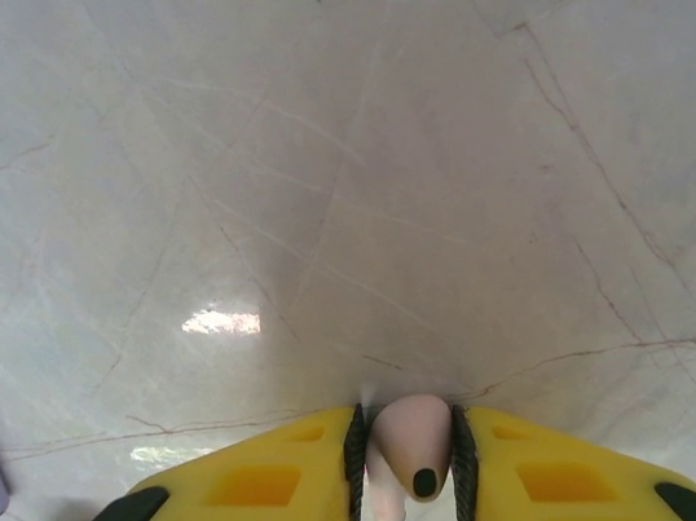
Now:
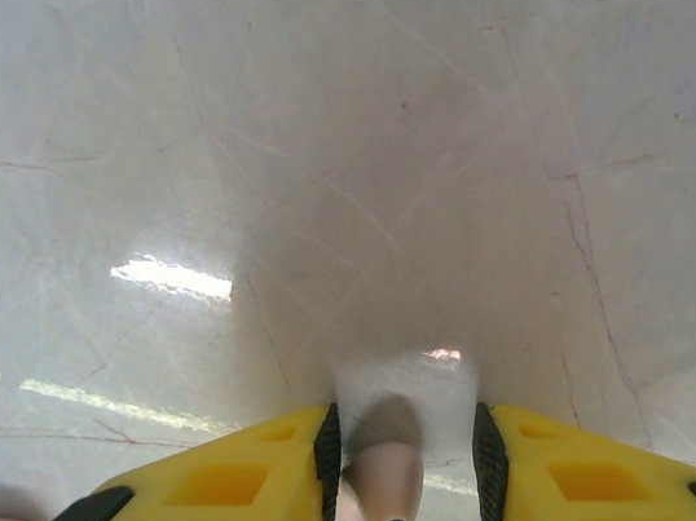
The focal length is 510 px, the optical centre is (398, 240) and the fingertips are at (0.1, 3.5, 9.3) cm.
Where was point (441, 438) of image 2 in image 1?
[472, 365]
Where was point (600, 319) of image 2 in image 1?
[605, 186]
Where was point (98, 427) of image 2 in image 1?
[134, 423]
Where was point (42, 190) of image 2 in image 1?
[11, 190]
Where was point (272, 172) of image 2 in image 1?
[212, 111]
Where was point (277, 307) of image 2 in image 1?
[261, 255]
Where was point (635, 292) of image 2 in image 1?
[635, 144]
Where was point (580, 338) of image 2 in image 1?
[588, 212]
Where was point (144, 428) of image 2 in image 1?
[176, 415]
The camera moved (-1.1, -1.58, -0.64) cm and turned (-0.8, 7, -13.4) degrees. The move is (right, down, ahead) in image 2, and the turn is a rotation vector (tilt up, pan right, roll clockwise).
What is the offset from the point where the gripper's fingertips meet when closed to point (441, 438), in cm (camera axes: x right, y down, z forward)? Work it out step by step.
Match in image 1: (472, 365)
Lens distortion: small
With the camera's turn undone = (472, 365) rotated by (0.8, -7, 13.4) degrees = (380, 363)
Parallax in y = 363 - 438 = -75 px
Pixels from centre = 363 - 240 = 123 px
Depth = (focal length * move down - pixels from centre * move ahead) / parallax = (510 * (-1.58) - 123 * (-0.64)) / (-75) = (-805.8 - (-78.72)) / (-75) = -727.08 / (-75) = 9.7 cm
Right of the camera = (x - centre x) * depth / focal length = (441 - 398) * 9.7 / 510 = 0.8 cm
Down from the camera = (y - centre y) * depth / focal length = (438 - 240) * 9.7 / 510 = 3.8 cm
From the fingertips = (right, down, depth) - fingertips = (0.8, 3.8, 9.7) - (0.1, 3.5, 9.3) = (0.7, 0.3, 0.4) cm
Would closing now pinch that exact spot? yes
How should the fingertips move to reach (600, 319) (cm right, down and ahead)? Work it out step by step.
Match in image 1: (605, 186)
Lens distortion: small
With the camera's turn undone = (605, 186) rotated by (0.8, -7, 13.4) degrees = (543, 222)
Parallax in y = 222 - 319 = -97 px
Pixels from centre = 222 - 240 = -18 px
Depth = (focal length * move down - pixels from centre * move ahead) / parallax = (510 * (-1.58) - (-18) * (-0.64)) / (-97) = (-805.8 - 11.52) / (-97) = -817.32 / (-97) = 8.4 cm
Right of the camera = (x - centre x) * depth / focal length = (600 - 398) * 8.4 / 510 = 3.3 cm
Down from the camera = (y - centre y) * depth / focal length = (319 - 240) * 8.4 / 510 = 1.3 cm
From the fingertips = (right, down, depth) - fingertips = (3.3, 1.3, 8.4) - (0.1, 3.5, 9.3) = (3.2, -2.2, -0.9) cm
Would closing now pinch that exact spot? no
